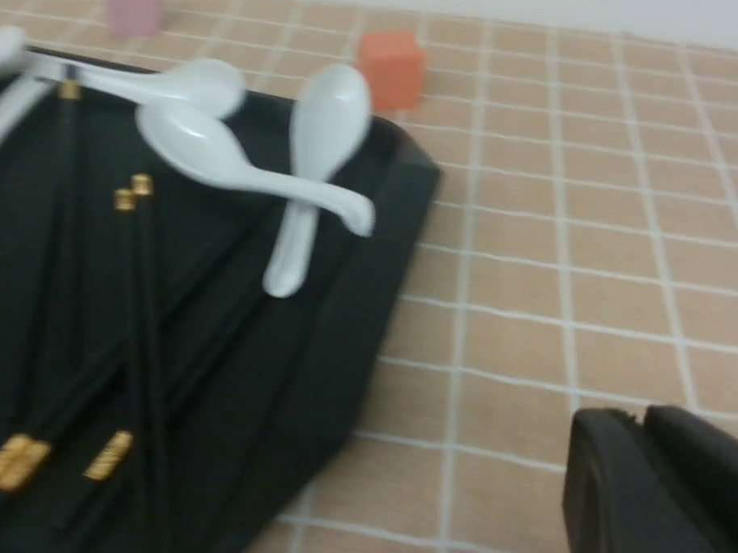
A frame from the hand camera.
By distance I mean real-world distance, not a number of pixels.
[request] What distance separates pixel (556, 197) from pixel (326, 19)? Tell me briefly.
[reply] approx 25.9 cm
[request] In three-dimensional space, how far apart are pixel (198, 99) and pixel (168, 30)? Tell me briefly.
[reply] Somewhere around 14.8 cm.
[request] Depth-wise, which is further back, pixel (527, 83) or pixel (556, 197)? Tell me briefly.
[reply] Pixel (527, 83) is the more distant one.
[request] Pixel (494, 121) is how far from pixel (651, 172)? Tell me briefly.
[reply] Looks like 9.9 cm.
[request] Guess how far pixel (198, 99) is from the lens. Tell me briefly.
[reply] Somewhere near 42.4 cm.
[request] Which is further off, pixel (494, 121) or pixel (326, 19)? Tell me briefly.
[reply] I think pixel (326, 19).
